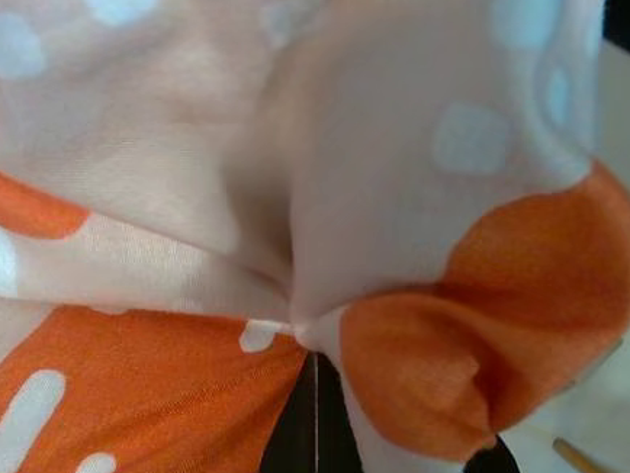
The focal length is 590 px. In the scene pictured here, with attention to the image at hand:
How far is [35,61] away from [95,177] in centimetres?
1.8

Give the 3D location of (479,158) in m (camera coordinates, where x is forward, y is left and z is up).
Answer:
(0.062, -0.017, 0.008)

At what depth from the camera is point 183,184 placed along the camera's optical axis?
0.09 meters

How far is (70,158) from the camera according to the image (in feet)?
0.27

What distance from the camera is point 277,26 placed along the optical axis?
7.3 cm

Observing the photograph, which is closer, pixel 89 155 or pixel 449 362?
pixel 449 362

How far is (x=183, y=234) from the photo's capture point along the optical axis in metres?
0.10

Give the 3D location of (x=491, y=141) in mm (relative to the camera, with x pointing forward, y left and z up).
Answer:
(61, -18, 10)

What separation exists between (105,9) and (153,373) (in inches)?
2.36

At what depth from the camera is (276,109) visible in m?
0.08

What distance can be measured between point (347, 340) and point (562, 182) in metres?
0.03

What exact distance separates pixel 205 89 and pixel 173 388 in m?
0.05

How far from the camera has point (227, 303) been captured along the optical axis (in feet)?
0.32

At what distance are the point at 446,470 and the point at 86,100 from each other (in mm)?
63

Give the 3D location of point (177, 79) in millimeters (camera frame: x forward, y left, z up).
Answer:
(79, 18, 21)

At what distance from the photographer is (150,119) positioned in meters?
0.08

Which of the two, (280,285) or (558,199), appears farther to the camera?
(280,285)

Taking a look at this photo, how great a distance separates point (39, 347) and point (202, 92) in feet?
0.17

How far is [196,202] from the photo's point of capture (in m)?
0.09

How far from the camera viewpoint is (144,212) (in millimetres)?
91

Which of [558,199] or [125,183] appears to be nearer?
[558,199]
